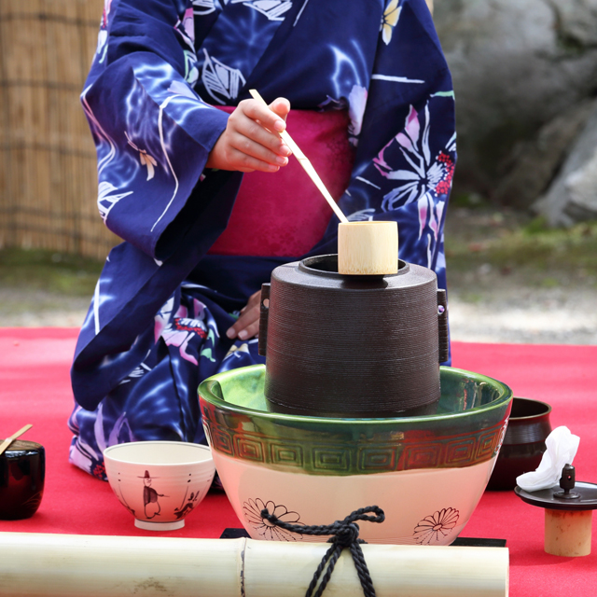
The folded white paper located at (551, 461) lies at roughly 1.57 m from the camera.
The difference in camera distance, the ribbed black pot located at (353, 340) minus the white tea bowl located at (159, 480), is -0.23 m.
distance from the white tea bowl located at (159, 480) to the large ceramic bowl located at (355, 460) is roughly 0.36 m
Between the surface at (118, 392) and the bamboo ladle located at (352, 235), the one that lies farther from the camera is the surface at (118, 392).
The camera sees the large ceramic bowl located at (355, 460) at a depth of 1.37 m.
